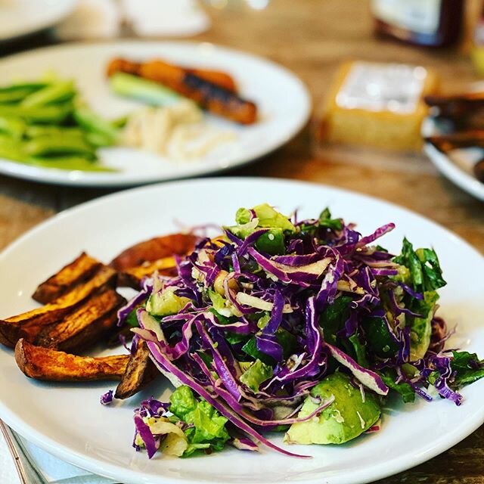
Query: Need the salad on plate at (292, 336)'s length.
[1] 180 millimeters
[2] 386 millimeters
Result: [1]
Query: Work out how far the avocado chunk at (336, 414) is from the camera's viewpoint.
[1] 263 millimeters
[2] 542 millimeters
Result: [2]
Query: larger object among the avocado chunk at (336, 414) and the purple cabbage strip at (215, 400)?
[1] the purple cabbage strip
[2] the avocado chunk
Result: [1]
Query: At what distance from the camera does the salad on plate at (292, 336) appear?
[1] 564 millimeters
[2] 1823 millimeters
[3] 1014 millimeters
Result: [1]
Query: Between the salad on plate at (292, 336) and the purple cabbage strip at (215, 400), how far is it?
[1] 52 millimeters
[2] 33 millimeters
[3] 21 millimeters
Result: [1]
